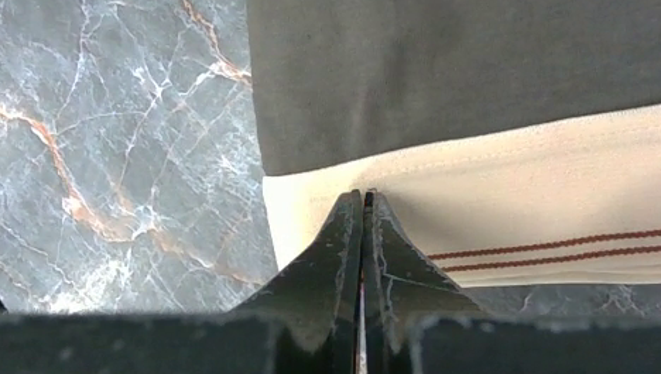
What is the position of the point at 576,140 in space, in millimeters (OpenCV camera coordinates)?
(57, -11, 136)

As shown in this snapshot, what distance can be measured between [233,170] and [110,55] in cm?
5.3

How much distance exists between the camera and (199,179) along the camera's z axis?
17.8cm

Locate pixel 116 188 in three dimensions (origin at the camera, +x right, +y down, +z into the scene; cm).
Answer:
(-6.4, 0.0, 18.8)

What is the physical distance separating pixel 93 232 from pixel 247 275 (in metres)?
0.053

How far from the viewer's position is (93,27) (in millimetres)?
185

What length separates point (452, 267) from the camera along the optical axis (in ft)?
0.499

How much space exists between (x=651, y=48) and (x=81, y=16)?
15.9 cm

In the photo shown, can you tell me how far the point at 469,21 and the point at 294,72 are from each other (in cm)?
4.8

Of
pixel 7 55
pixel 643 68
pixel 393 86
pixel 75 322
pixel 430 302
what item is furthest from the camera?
pixel 7 55

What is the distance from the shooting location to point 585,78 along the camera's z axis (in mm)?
135

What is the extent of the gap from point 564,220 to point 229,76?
0.317 ft

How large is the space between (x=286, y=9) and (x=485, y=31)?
0.176ft

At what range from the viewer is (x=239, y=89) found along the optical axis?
0.171 meters

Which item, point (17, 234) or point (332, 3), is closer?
point (332, 3)

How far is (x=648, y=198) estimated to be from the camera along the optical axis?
0.132m

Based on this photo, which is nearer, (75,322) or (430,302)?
(75,322)

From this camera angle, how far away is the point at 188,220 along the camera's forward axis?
0.180 m

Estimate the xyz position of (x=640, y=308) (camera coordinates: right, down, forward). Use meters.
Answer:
(0.073, 0.029, 0.141)

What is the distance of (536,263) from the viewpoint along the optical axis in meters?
0.145

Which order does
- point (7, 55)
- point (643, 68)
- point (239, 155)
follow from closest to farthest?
1. point (643, 68)
2. point (239, 155)
3. point (7, 55)

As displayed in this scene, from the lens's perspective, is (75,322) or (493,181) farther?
(493,181)

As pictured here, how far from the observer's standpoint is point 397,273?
0.094 meters
